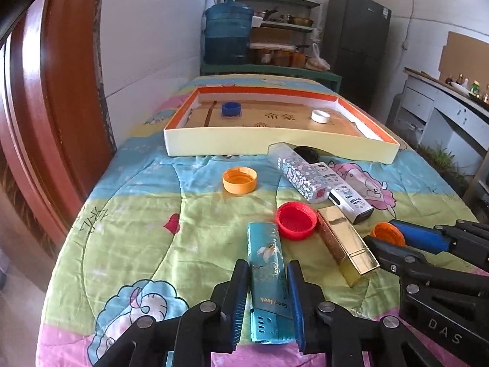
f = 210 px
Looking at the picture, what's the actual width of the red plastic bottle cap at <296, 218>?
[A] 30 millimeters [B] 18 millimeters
[A] 30 millimeters
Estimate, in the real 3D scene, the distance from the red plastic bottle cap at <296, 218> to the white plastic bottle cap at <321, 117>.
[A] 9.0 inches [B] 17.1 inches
[A] 9.0 inches
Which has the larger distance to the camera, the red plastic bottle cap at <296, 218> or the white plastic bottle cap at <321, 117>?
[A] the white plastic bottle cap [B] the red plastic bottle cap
[A] the white plastic bottle cap
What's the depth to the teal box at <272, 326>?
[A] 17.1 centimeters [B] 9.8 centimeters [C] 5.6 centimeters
[B] 9.8 centimeters
